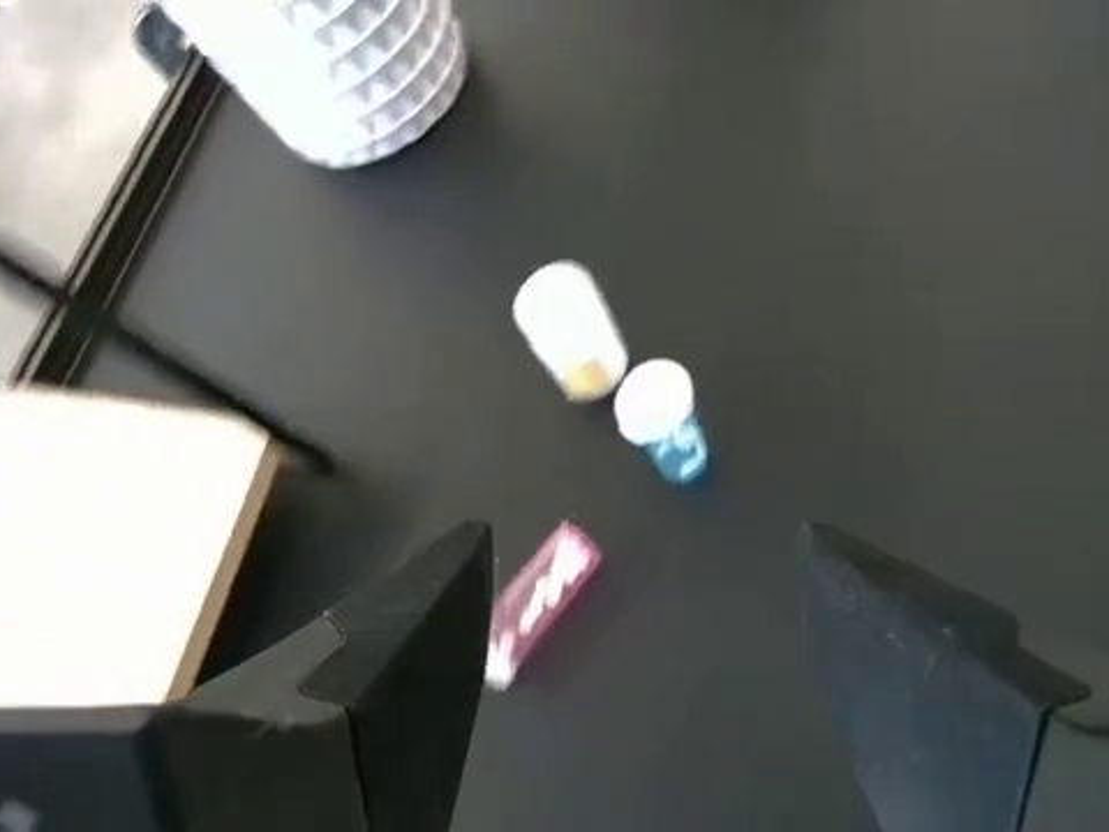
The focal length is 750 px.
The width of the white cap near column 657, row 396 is 3 centimeters.
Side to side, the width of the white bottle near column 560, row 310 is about 3 centimeters.
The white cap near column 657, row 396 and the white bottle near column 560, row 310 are 6 centimeters apart.
